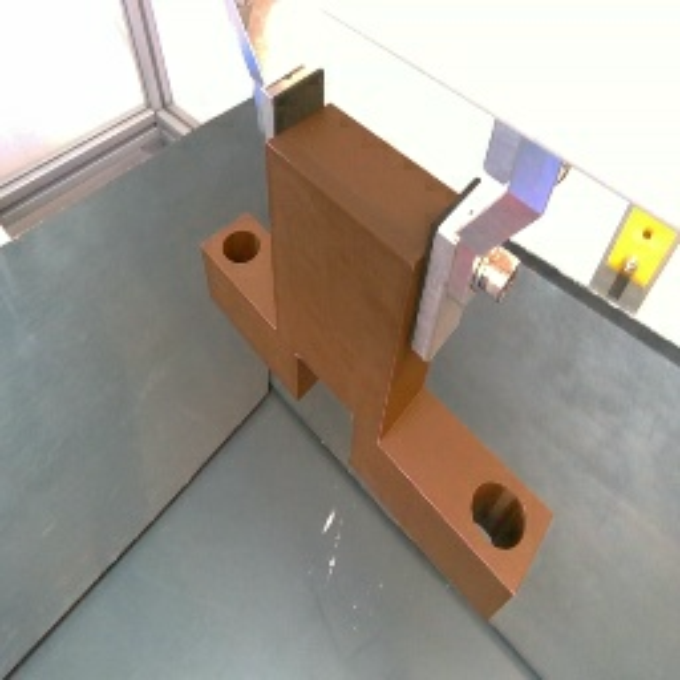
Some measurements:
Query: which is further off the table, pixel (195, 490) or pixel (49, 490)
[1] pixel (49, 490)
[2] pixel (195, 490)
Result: [1] pixel (49, 490)
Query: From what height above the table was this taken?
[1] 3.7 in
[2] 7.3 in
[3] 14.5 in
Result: [3] 14.5 in
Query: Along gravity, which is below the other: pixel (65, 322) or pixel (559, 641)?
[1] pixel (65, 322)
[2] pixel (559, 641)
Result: [2] pixel (559, 641)
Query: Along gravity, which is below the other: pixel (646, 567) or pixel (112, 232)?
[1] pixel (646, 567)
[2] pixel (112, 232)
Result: [1] pixel (646, 567)
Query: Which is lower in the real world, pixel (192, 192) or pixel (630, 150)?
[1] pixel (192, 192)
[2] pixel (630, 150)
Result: [1] pixel (192, 192)
